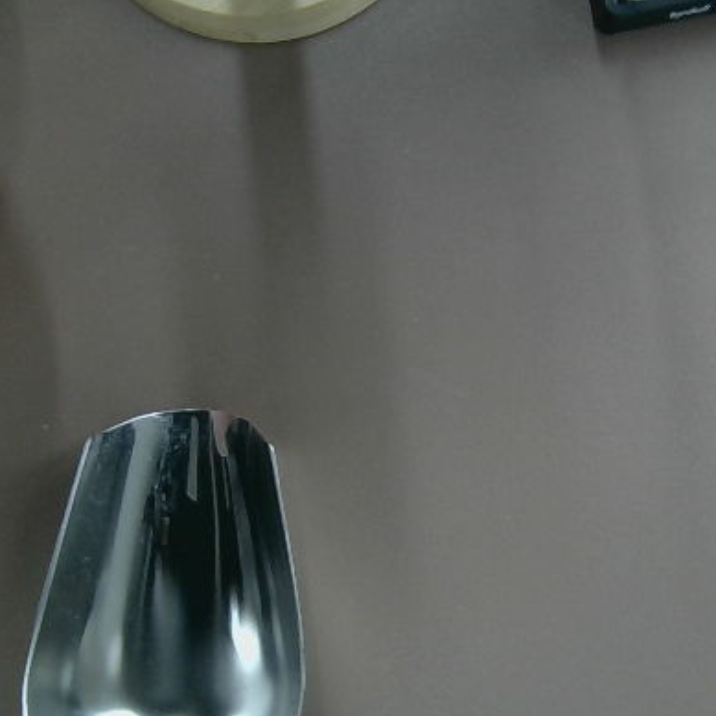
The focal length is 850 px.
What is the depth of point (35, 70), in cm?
33.9
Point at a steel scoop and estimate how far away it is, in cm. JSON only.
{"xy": [166, 630], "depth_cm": 30.8}
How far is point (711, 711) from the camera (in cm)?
33.9
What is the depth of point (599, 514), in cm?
33.9
